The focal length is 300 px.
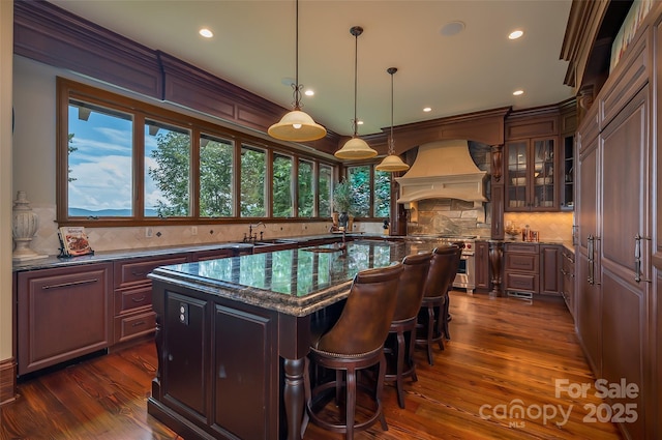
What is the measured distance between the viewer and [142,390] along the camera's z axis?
2.23 metres

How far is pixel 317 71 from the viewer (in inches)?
142

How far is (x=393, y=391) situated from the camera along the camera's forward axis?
7.44ft

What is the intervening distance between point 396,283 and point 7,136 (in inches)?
113

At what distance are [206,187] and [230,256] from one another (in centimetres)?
117

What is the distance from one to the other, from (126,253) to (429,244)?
344cm

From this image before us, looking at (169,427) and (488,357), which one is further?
(488,357)

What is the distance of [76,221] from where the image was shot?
301cm

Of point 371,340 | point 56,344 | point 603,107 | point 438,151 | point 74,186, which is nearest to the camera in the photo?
point 371,340

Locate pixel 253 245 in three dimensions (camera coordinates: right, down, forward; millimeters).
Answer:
(-1063, 357, 4141)

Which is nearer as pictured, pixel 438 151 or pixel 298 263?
pixel 298 263

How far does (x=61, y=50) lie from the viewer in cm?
262

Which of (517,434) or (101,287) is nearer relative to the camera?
(517,434)

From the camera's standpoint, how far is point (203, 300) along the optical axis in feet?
5.45

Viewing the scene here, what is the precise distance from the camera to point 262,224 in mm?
5180

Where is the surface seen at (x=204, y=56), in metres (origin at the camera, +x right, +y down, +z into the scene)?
(-1.38, -1.78, 3.27)

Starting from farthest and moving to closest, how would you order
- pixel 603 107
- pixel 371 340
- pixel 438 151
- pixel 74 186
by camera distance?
pixel 438 151, pixel 74 186, pixel 603 107, pixel 371 340

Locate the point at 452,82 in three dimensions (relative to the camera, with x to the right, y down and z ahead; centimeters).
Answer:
(158, -178, 389)

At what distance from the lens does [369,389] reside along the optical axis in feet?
6.58

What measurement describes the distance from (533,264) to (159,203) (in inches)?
217

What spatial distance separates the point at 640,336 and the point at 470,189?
14.1ft

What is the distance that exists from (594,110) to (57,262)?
4431 millimetres

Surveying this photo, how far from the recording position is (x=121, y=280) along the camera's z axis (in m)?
2.84
